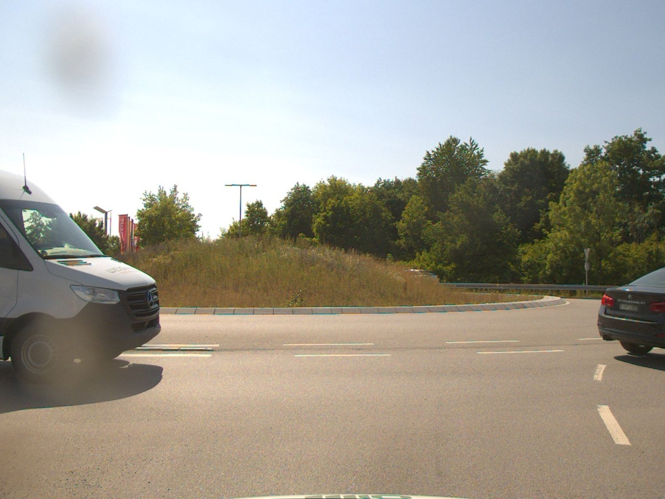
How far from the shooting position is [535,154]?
69376 millimetres

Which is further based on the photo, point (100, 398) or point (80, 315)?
point (80, 315)

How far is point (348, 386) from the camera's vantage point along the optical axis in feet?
25.3

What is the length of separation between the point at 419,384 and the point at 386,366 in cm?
111

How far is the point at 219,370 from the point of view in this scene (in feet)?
28.6

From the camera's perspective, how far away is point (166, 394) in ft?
24.0

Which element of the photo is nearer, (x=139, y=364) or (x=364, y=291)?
(x=139, y=364)

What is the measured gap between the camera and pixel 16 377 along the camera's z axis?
305 inches

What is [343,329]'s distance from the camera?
13.9 m

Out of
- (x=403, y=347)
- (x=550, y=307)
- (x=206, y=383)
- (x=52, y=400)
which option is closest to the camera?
(x=52, y=400)

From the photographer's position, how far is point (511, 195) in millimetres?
67764

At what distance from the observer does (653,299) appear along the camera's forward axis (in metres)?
9.51

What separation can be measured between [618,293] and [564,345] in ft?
6.55

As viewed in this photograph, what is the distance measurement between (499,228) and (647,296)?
47.0m

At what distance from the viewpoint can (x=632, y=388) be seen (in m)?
7.76

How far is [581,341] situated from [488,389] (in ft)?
17.9

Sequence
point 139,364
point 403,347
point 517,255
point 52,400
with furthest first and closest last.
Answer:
1. point 517,255
2. point 403,347
3. point 139,364
4. point 52,400

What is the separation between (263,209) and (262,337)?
66.2m

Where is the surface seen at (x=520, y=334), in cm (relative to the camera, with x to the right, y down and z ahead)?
(367, 159, 1321)

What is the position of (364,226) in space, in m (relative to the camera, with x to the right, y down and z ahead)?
(3.39, -2.27, 71.26)

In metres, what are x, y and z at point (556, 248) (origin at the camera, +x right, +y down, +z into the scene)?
(15.60, -0.05, 47.07)

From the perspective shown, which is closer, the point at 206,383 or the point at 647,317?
the point at 206,383

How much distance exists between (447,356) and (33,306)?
19.2 feet
